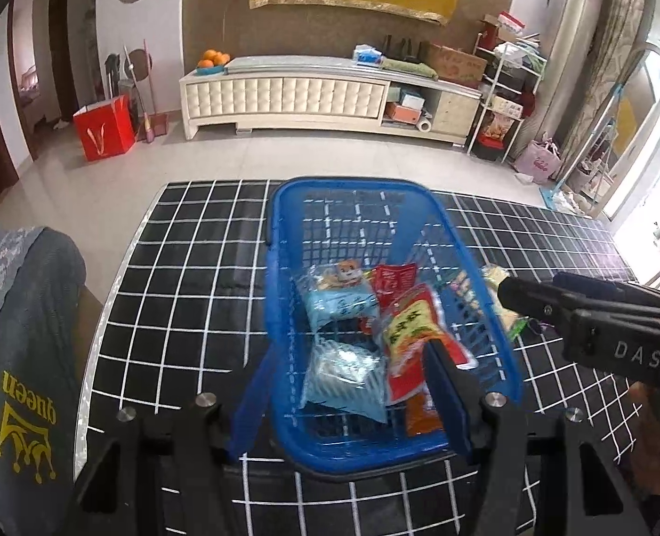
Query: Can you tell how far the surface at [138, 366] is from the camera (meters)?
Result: Somewhere near 0.265 m.
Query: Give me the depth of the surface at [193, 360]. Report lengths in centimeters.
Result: Its depth is about 28.3 cm.
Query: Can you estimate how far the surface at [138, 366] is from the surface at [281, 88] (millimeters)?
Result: Estimated: 1455 mm.
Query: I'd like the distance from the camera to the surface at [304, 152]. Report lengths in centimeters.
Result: 138.3 cm, roughly.
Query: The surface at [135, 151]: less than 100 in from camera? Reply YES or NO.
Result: YES
